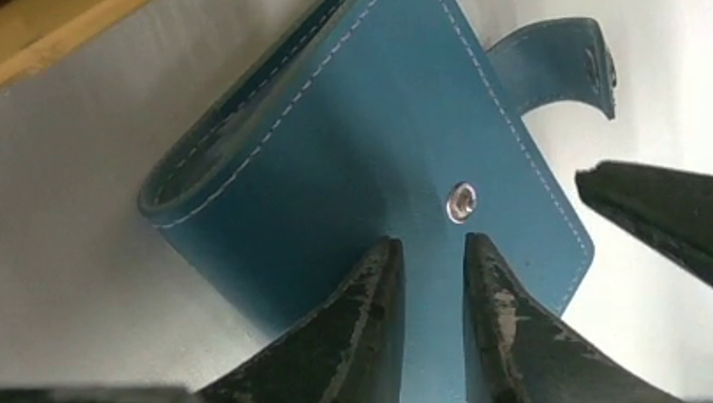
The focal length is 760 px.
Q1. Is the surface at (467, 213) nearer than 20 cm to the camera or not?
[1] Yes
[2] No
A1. [1]

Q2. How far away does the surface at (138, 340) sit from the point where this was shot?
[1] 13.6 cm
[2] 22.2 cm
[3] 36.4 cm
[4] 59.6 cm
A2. [1]

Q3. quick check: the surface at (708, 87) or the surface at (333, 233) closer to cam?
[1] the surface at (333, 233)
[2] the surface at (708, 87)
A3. [1]

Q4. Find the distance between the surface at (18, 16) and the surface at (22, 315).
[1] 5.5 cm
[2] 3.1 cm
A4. [1]

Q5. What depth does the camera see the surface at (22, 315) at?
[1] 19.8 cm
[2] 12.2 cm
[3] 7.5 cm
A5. [2]

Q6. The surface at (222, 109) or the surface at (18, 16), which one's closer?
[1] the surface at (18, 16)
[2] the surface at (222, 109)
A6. [1]

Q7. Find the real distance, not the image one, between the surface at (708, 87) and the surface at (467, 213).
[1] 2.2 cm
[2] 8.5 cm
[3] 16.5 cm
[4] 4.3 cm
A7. [3]

